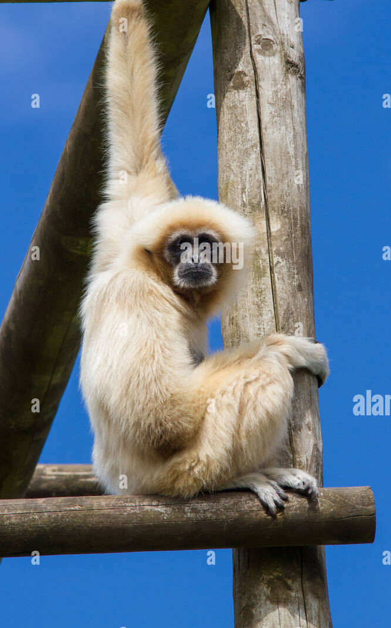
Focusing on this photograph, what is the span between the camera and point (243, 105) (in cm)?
446

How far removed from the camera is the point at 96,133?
15.8ft

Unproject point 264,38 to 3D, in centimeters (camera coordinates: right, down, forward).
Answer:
(36, -142, 452)

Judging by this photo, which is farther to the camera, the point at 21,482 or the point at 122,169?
the point at 21,482

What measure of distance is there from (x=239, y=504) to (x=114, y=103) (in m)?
2.11

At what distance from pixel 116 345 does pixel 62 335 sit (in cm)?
175

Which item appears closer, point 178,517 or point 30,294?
point 178,517

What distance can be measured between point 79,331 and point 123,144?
1595 mm

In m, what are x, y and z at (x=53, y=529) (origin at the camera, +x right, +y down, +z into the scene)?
(-0.56, 0.85, 3.55)

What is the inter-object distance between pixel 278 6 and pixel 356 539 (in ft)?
8.89

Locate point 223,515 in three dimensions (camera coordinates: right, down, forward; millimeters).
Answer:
(116, 818, 3623)

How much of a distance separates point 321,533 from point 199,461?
23.0 inches

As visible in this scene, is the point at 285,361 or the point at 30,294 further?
the point at 30,294

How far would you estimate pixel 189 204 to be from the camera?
423cm

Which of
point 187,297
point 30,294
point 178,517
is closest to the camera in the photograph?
point 178,517

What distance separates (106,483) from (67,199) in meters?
1.72

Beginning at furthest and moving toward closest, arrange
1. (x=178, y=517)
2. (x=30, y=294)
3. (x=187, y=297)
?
(x=30, y=294)
(x=187, y=297)
(x=178, y=517)

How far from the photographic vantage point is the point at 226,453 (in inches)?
149

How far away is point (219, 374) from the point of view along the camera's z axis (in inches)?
154

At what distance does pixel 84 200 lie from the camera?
16.7ft

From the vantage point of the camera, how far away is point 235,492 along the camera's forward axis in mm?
3780

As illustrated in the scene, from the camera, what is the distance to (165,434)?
12.7ft

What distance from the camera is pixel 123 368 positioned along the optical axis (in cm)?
387
